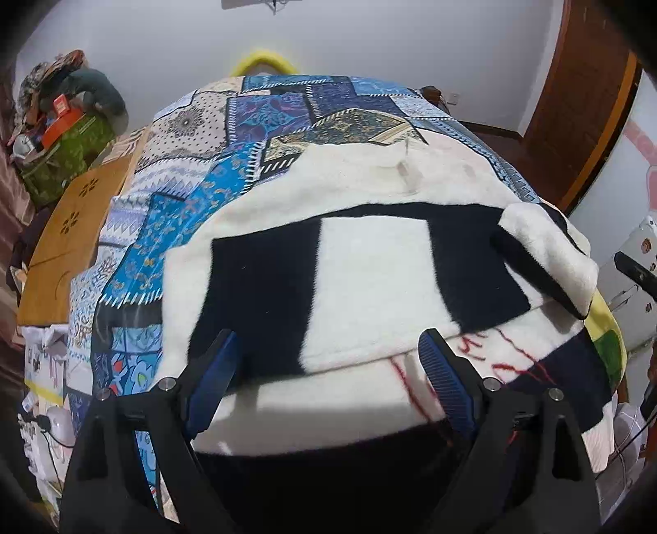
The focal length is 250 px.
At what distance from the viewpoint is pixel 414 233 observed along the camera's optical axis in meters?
0.211

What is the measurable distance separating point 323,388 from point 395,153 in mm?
258

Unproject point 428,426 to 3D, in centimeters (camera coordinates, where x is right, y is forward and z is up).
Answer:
(5.4, 10.8, -8.7)

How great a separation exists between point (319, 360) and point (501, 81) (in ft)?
7.304

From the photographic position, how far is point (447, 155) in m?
0.267

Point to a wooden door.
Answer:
[583,95]

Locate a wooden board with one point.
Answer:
[70,230]

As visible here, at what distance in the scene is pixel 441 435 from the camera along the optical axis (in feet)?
0.340

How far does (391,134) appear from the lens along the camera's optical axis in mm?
323

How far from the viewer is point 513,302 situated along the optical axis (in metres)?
0.169

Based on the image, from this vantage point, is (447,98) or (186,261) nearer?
(186,261)

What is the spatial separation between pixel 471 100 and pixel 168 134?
194.5cm

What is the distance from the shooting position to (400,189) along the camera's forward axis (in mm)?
249

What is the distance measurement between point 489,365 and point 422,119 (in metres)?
0.508

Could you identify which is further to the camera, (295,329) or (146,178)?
(146,178)

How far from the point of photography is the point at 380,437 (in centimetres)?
10.7

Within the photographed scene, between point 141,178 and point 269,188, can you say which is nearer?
point 269,188

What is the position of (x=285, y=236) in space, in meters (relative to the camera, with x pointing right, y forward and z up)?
(-0.037, 0.212, 0.024)

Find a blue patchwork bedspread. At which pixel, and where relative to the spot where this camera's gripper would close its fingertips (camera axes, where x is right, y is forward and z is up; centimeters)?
[288,111], offset (-9.2, 35.7, 37.9)

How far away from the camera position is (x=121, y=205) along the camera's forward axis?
1.059ft
